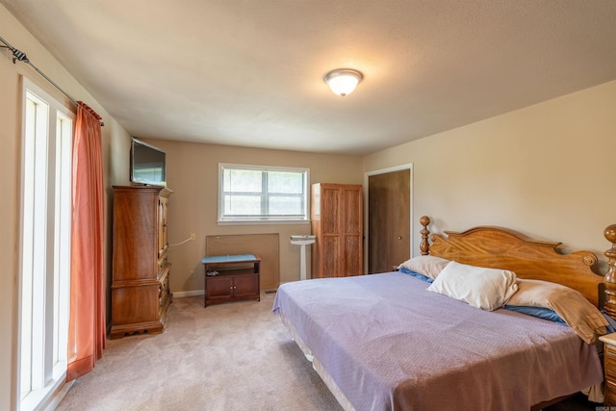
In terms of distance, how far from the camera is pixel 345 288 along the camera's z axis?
9.45ft

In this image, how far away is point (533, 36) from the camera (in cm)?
162

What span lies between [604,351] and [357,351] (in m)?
1.73

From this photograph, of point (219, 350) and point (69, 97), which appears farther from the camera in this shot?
point (219, 350)

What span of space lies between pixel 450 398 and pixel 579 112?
2.59 m

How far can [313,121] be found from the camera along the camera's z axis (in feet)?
10.8

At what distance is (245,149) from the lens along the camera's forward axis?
473 cm

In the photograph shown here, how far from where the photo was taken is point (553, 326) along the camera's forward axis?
196 centimetres

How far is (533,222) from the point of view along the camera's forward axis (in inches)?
107

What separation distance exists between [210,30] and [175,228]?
11.2 feet

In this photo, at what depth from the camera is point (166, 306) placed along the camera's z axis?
12.2ft

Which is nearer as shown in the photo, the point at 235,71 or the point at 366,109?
the point at 235,71

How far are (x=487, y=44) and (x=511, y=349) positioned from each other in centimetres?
184

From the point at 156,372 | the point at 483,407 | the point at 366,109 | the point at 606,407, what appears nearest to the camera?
the point at 483,407

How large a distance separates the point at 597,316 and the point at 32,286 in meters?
3.99

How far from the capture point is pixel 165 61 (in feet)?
6.41

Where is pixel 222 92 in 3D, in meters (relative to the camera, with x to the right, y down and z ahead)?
(-0.76, -1.00, 2.49)

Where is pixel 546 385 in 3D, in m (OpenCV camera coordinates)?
(1.44, 1.09, 1.69)

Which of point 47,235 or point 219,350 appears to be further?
point 219,350

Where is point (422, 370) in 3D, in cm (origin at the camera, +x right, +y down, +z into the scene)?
(59, 85, 145)

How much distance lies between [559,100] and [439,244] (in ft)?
6.20

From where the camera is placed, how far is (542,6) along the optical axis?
138 centimetres

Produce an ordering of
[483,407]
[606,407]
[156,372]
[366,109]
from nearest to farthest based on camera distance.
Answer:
[483,407] → [606,407] → [156,372] → [366,109]
